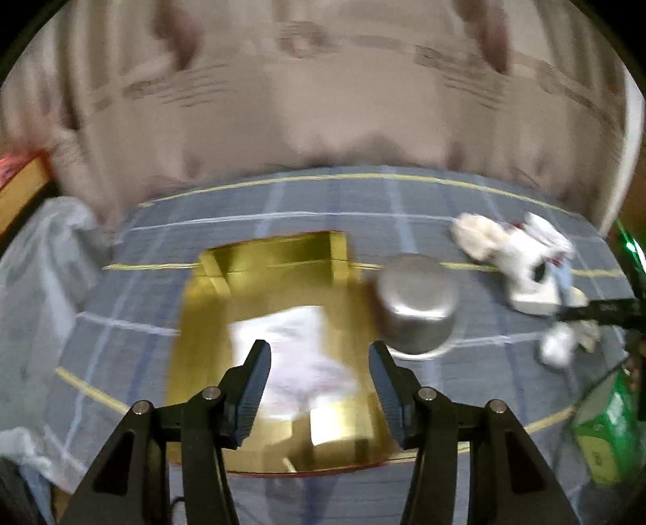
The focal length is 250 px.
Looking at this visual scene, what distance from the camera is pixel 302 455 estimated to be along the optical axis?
169mm

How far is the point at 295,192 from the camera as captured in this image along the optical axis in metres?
0.425

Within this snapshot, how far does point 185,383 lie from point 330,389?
131 millimetres

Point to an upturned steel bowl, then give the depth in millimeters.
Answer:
(416, 307), 214 millimeters

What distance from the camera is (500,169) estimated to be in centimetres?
41.6

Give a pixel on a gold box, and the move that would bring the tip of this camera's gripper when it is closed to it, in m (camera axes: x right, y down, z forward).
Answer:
[279, 291], offset (-0.046, -0.020, 0.154)

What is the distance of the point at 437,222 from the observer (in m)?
0.355

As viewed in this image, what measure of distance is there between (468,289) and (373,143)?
318 millimetres

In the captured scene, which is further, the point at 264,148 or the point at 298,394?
the point at 264,148

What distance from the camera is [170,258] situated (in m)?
0.342

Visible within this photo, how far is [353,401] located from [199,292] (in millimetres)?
194

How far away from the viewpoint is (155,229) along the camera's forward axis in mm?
403

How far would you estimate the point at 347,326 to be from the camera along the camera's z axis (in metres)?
0.250

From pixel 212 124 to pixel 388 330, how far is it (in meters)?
0.472

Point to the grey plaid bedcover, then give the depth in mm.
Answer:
(121,307), 283 mm

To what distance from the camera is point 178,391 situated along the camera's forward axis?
0.173 m

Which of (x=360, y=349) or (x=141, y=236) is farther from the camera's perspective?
(x=141, y=236)

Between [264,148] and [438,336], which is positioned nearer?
[438,336]

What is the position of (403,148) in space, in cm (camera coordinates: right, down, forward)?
(16.7, -25.5, 41.8)

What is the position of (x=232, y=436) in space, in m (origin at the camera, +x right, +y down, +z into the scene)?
(-0.027, 0.049, 0.062)
